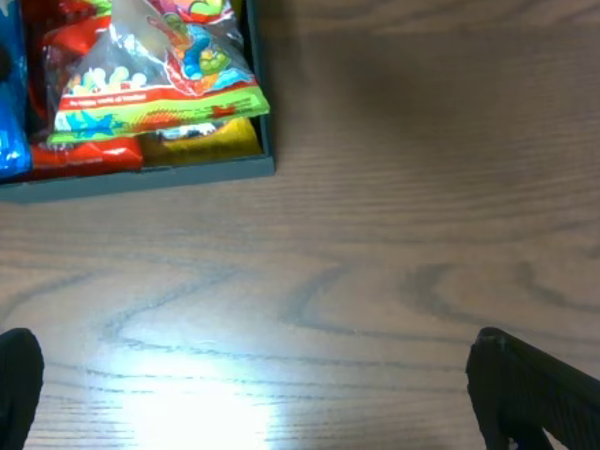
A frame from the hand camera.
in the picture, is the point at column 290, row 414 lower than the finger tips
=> Yes.
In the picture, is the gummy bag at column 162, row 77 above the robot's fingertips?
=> Yes.
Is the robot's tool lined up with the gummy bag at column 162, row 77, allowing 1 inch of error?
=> No
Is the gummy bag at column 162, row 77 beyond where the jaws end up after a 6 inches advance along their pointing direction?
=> Yes
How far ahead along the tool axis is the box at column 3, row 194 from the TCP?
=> That'd be 19.2 centimetres.
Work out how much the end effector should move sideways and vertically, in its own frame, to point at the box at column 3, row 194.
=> The sideways and vertical offset from the gripper's axis to the box at column 3, row 194 is 16.3 centimetres left and 4.5 centimetres down.
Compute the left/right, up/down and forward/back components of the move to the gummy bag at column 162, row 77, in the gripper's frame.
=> The gripper should go 5.2 centimetres left, 3.0 centimetres up and 18.9 centimetres forward.
